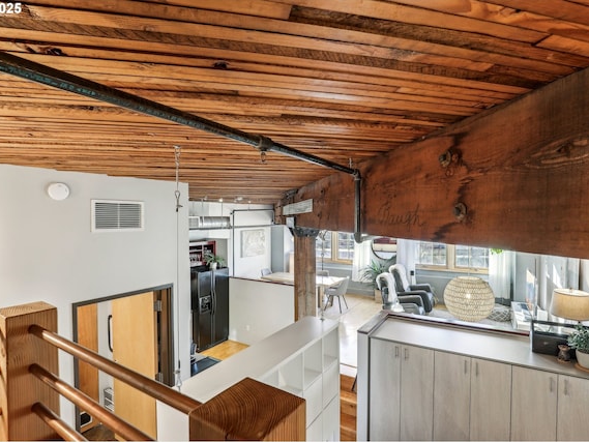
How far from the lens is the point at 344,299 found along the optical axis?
9.02m

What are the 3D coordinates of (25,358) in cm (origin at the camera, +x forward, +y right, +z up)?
(144, -116, -60)

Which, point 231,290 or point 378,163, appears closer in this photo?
point 378,163

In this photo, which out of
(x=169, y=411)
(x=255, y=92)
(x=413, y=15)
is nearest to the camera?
(x=413, y=15)

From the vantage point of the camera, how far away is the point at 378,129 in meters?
1.34

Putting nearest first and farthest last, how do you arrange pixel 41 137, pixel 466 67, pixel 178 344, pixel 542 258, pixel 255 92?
pixel 466 67, pixel 255 92, pixel 41 137, pixel 178 344, pixel 542 258

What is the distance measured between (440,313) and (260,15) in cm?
842

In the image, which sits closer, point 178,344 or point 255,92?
point 255,92

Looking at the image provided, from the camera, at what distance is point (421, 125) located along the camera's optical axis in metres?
1.27

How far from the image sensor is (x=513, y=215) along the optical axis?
3.24 feet

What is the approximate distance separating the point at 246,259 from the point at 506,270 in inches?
259

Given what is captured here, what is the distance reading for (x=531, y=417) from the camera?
2.83 meters

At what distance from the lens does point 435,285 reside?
29.0 feet

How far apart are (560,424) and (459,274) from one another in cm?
620

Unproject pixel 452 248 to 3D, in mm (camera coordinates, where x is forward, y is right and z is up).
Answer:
(8566, 4285, -755)

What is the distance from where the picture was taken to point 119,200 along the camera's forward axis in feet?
9.96

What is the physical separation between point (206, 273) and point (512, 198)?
6.04 metres

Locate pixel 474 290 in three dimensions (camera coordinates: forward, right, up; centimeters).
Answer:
(399, 227, -87)

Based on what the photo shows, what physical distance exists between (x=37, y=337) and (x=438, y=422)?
351cm

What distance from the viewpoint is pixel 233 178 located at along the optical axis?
2953mm

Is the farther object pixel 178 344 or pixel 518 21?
pixel 178 344

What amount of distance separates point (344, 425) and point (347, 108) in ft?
13.7

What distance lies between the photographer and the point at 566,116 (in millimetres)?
820
